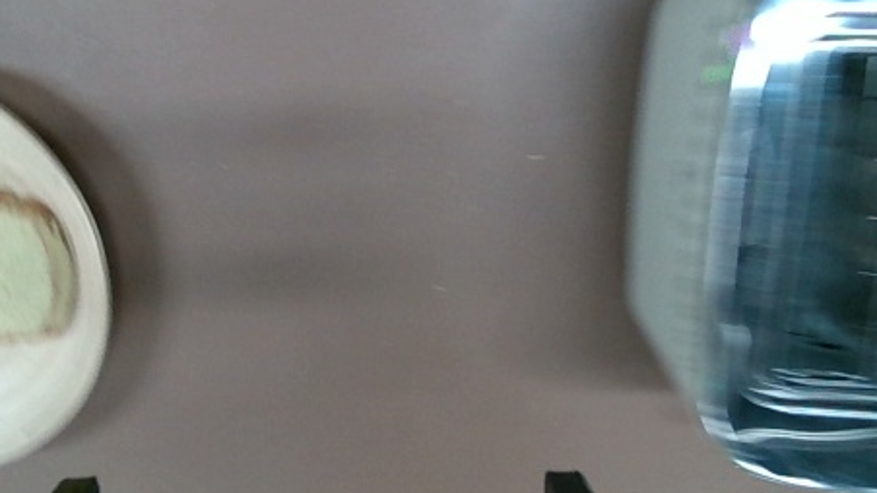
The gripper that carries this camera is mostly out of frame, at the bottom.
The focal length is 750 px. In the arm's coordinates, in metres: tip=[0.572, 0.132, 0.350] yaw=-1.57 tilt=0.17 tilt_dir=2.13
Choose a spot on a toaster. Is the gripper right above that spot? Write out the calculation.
Toaster: at (833, 282)
Spot straight below the gripper: (428, 195)
Error right in the picture ≈ 0.184 m
Error up in the picture ≈ -0.005 m
Picture right, in the arm's axes = (cos(yaw), sin(yaw)) = (cos(-1.57), sin(-1.57)) = (0.001, -1.000)
Picture up, in the arm's axes = (-sin(yaw), cos(yaw)) = (1.000, 0.001)
Move = error right * picture right + error up * picture up = 0.184 * (0.001, -1.000) + (-0.005) * (1.000, 0.001) = (-0.005, -0.184) m
Target = tip + move = (0.572, 0.132) + (-0.005, -0.184) = (0.567, -0.052) m
Length of the move = sqrt((-0.005)^2 + (-0.184)^2) = 0.184 m
Lined up (within 0.02 m)? 0.184 >= 0.02, so no
